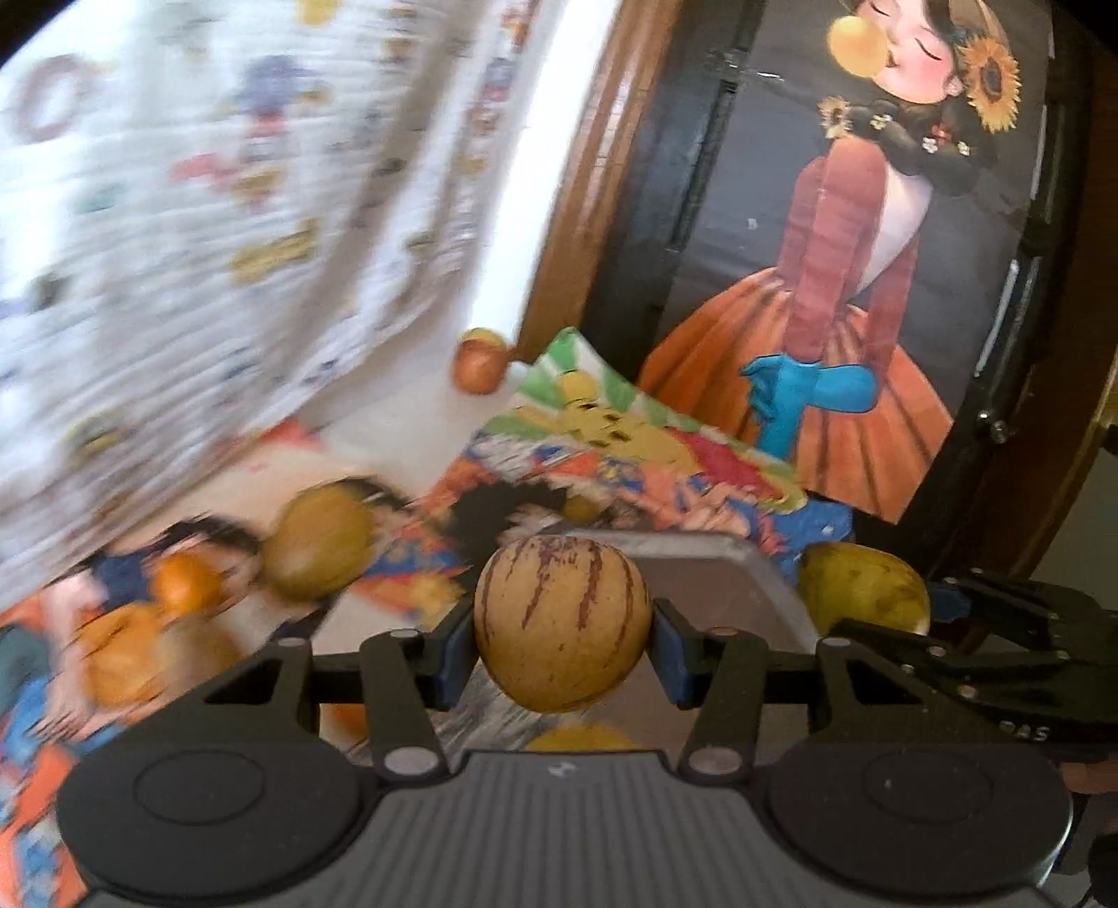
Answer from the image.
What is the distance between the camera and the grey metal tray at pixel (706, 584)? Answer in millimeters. 372 mm
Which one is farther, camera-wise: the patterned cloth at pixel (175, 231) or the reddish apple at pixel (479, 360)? the reddish apple
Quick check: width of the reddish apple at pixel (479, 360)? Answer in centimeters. 6.7 cm
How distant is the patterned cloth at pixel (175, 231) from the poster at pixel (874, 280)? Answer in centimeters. 92.5 cm
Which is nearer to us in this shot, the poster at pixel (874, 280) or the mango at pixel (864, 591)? the mango
